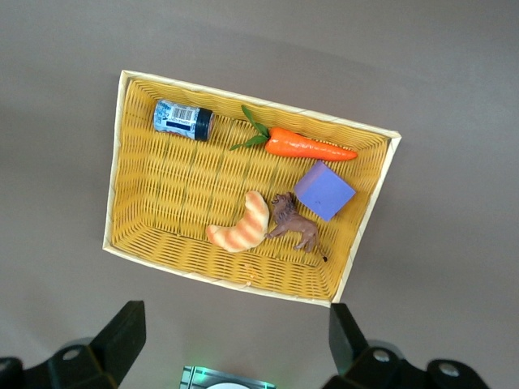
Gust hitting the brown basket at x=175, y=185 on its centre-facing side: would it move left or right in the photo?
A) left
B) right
A)
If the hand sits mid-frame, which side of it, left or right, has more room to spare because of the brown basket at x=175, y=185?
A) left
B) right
B)
